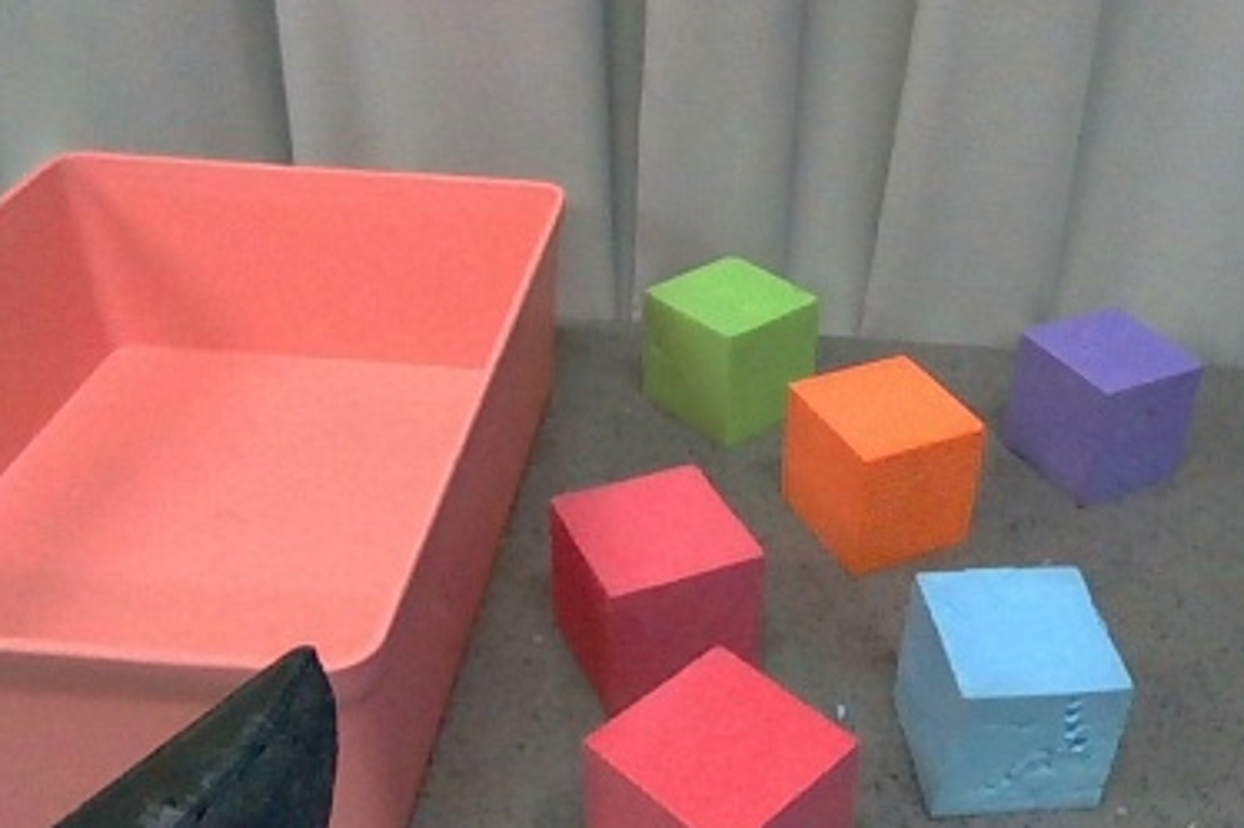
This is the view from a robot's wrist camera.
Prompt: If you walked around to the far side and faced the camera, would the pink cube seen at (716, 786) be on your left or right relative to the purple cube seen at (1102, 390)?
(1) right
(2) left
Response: 1

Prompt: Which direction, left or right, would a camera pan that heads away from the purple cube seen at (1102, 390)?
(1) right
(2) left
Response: 2

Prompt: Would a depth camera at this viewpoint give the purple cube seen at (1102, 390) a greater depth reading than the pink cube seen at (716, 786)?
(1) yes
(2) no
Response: 1

